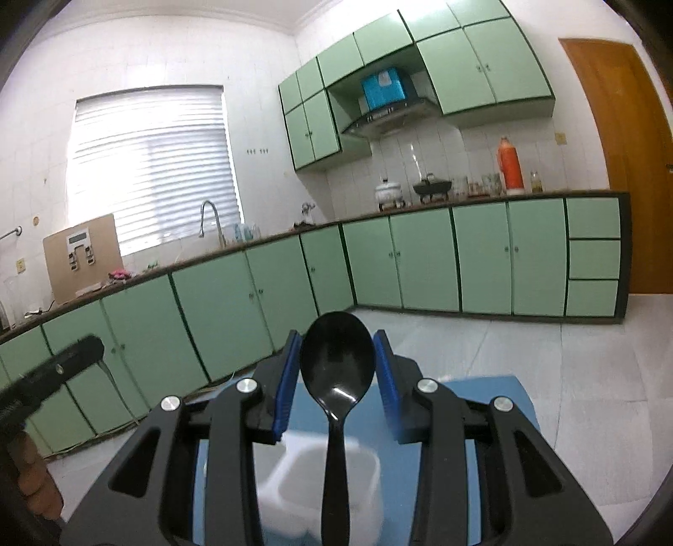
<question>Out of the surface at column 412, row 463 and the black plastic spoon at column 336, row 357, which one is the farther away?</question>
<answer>Farther: the surface at column 412, row 463</answer>
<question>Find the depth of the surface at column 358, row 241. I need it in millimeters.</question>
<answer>Depth: 2015 mm.</answer>
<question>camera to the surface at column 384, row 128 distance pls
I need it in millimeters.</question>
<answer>1893 mm or so.</answer>
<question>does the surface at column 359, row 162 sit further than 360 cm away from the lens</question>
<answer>no</answer>
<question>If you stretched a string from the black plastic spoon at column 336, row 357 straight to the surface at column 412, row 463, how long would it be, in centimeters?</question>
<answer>Best guess: 25.5 cm.</answer>
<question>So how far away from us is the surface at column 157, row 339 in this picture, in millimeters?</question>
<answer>Depth: 1118 mm.</answer>
